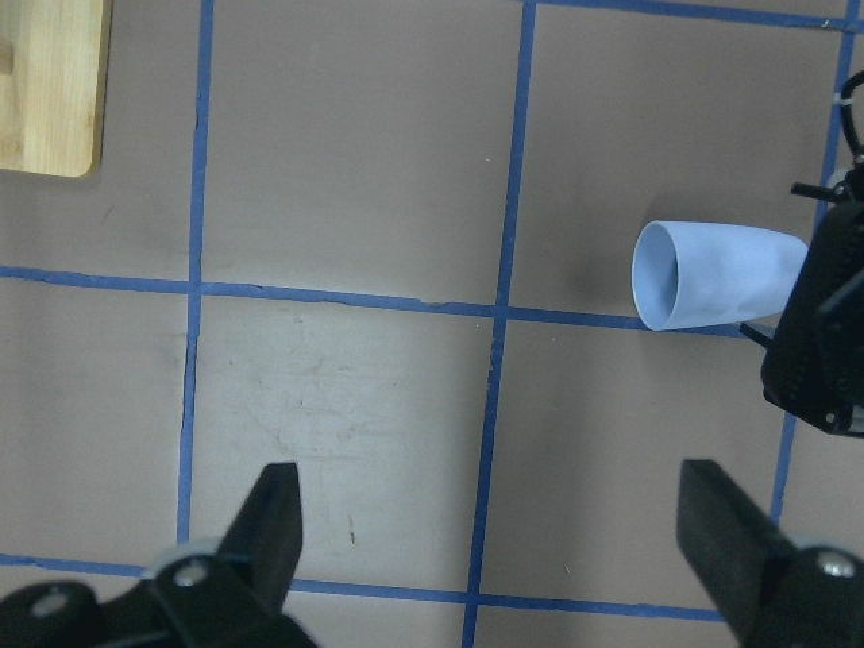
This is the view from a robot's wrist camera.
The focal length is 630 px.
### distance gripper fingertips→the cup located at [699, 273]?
approximately 309mm

